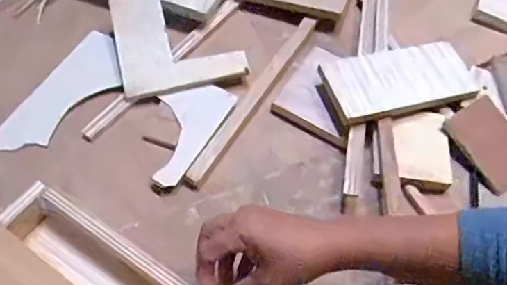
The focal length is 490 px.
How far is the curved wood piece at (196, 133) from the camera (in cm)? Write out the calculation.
Edges: (222, 88), (154, 182)
Real span ~ 14.2 cm
Span in the image = sqrt((222 - 154)**2 + (182 - 88)**2) = 116 px
Distance = focal length * real span / span in the image = 490 * 14.2 / 116 = 60.0 cm
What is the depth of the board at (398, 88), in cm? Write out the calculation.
Edges: (329, 96), (466, 66)
Real span ~ 18.1 cm
Span in the image = sqrt((466 - 329)**2 + (96 - 66)**2) = 140 px
Distance = focal length * real span / span in the image = 490 * 18.1 / 140 = 63.4 cm
